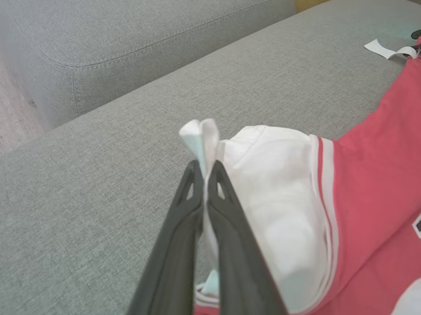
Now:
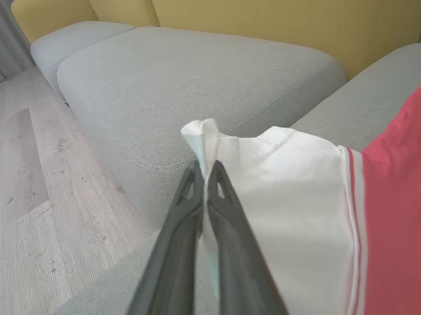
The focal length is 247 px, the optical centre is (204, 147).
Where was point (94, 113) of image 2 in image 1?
out of view
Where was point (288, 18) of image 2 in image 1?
out of view
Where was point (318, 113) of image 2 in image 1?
[260, 33]
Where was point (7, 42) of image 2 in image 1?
out of view
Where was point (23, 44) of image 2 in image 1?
out of view
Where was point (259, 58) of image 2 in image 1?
out of view
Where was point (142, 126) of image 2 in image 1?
[53, 13]
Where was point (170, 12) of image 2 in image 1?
out of view
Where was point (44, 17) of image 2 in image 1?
out of view
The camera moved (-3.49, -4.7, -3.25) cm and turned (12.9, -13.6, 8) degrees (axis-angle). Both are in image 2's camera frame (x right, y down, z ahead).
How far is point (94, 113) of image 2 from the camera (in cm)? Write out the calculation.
Same point in image 1: out of view, so can't triangulate
Estimated depth: about 65.4 cm
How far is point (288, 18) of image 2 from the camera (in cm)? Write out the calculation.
Same point in image 1: out of view, so can't triangulate
Estimated depth: about 69.3 cm
